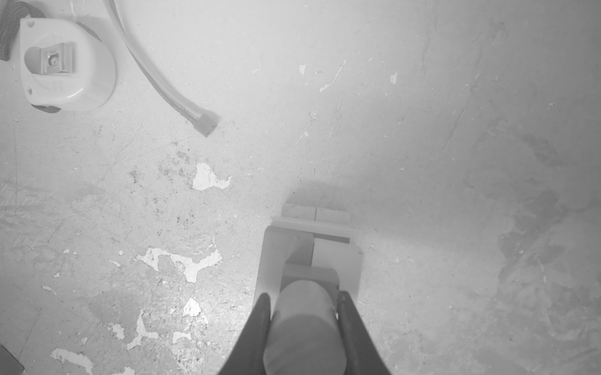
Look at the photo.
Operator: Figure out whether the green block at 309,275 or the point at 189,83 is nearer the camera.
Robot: The green block at 309,275.
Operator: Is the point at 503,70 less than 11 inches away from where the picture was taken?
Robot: Yes.
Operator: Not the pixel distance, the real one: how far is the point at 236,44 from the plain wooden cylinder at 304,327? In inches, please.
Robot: Around 7 inches.
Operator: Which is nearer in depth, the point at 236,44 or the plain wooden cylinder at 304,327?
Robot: The plain wooden cylinder at 304,327.
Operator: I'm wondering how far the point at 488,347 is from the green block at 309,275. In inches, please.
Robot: Around 7 inches.
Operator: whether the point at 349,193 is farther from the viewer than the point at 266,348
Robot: Yes.
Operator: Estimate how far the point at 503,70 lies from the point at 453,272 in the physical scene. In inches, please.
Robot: Around 6 inches.
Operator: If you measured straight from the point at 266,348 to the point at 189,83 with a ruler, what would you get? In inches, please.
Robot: Around 7 inches.
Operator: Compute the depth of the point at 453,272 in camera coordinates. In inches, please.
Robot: Around 6 inches.
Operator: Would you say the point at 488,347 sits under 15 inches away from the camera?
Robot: Yes.
